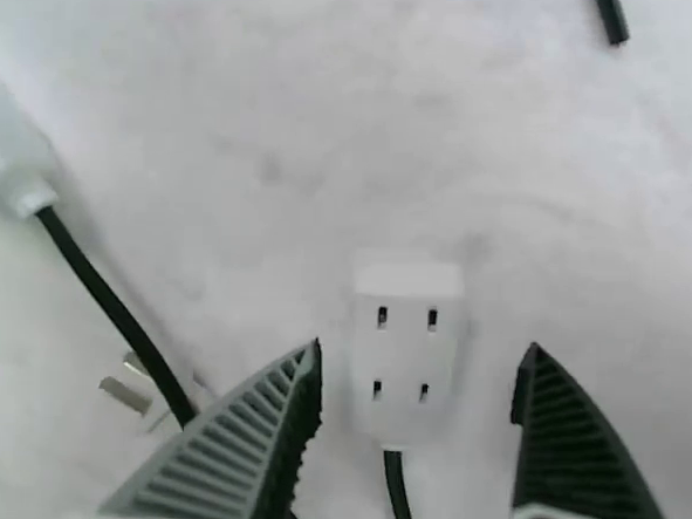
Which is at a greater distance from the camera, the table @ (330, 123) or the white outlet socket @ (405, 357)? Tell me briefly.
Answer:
It's the white outlet socket.
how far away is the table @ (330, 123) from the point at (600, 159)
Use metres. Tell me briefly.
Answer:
approx 0.062 m
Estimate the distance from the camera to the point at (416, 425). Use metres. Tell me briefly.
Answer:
Close to 0.155 m.
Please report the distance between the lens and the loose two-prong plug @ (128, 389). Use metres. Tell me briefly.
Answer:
Around 0.157 m.
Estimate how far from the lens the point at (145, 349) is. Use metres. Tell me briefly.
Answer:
The camera is 0.149 m from the point at (145, 349).
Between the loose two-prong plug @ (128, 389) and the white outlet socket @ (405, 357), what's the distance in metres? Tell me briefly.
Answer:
Around 0.082 m, point to point.
